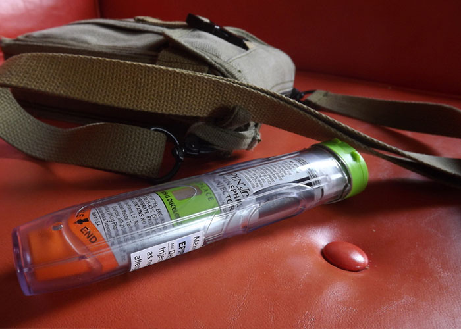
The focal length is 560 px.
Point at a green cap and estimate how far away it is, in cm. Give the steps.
Location: (350, 164)
Edge pixels: (335, 138), (364, 188)
Apparent size = √((364 - 335)² + (188 - 138)²) = 58 px
Real size ≈ 2.9 cm
Depth = focal length · real size / apparent size = 560 · 2.9 / 58 = 28.0 cm
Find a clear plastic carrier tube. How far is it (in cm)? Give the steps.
Location: (178, 216)
Edge pixels: (15, 266), (363, 163)
Apparent size = √((363 - 15)² + (266 - 163)²) = 363 px
Real size ≈ 15.3 cm
Depth = focal length · real size / apparent size = 560 · 15.3 / 363 = 23.6 cm
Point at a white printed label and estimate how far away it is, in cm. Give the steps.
Location: (166, 251)
Edge pixels: (131, 263), (203, 237)
Apparent size = √((203 - 131)² + (263 - 237)²) = 77 px
Real size ≈ 3.1 cm
Depth = focal length · real size / apparent size = 560 · 3.1 / 77 = 22.5 cm
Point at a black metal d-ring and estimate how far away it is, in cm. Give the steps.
Location: (175, 154)
Edge pixels: (168, 179), (172, 133)
Apparent size = √((172 - 168)² + (179 - 133)²) = 46 px
Real size ≈ 2.4 cm
Depth = focal length · real size / apparent size = 560 · 2.4 / 46 = 29.2 cm
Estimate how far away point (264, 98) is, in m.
0.291
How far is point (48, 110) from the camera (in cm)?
35.9
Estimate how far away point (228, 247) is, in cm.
25.0
